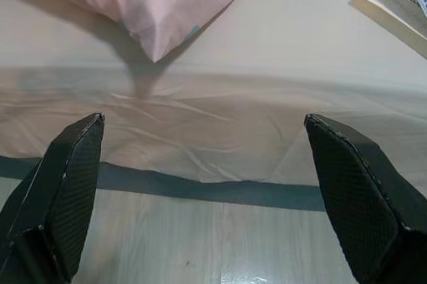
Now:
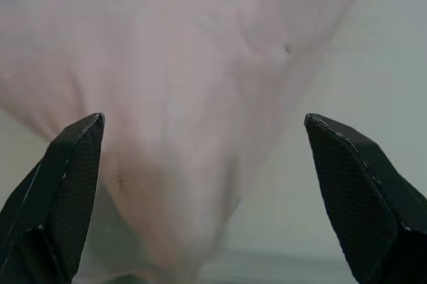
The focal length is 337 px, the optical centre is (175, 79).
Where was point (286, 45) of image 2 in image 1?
out of view
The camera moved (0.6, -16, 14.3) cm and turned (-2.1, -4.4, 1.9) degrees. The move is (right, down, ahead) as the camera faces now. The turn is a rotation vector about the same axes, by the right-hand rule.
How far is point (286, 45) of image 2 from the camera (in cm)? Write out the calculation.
Match in image 1: out of view, so can't triangulate
Estimated depth ~ 25.8 cm
